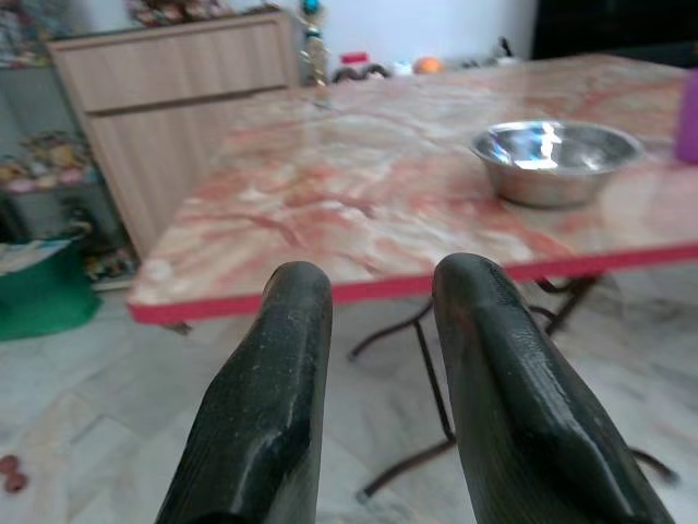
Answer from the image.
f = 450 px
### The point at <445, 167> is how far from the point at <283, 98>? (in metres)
0.564 metres

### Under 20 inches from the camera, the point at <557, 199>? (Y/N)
Y

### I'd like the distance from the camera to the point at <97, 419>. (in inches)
46.6 inches

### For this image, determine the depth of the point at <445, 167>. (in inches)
20.1 inches

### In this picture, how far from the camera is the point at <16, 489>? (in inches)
40.2 inches

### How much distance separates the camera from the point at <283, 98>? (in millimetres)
951 millimetres

